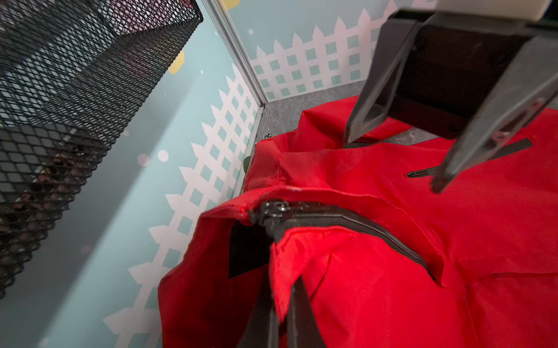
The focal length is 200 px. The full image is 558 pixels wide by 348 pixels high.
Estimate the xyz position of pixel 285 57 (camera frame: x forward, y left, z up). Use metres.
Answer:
(0.599, -0.020, 0.341)

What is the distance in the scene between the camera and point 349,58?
1.863ft

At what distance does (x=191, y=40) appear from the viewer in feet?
1.489

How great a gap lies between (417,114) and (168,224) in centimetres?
41.0

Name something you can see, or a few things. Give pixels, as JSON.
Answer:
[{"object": "zipper slider", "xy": [273, 211]}]

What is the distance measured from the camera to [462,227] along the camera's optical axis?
0.259 m

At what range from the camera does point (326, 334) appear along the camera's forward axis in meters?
0.142

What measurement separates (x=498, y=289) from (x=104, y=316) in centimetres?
50.0

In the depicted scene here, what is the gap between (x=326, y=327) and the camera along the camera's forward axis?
144mm

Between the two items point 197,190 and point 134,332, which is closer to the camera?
point 134,332

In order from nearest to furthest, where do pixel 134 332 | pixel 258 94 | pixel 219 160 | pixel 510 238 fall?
pixel 510 238 → pixel 134 332 → pixel 219 160 → pixel 258 94

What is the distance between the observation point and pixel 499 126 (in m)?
0.085

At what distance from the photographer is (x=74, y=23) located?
0.786 ft

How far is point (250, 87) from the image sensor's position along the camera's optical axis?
673mm

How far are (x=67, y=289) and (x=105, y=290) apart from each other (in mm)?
43

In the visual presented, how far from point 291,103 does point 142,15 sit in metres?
0.442

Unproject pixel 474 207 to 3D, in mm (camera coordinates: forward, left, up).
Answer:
(263, -267, -42)
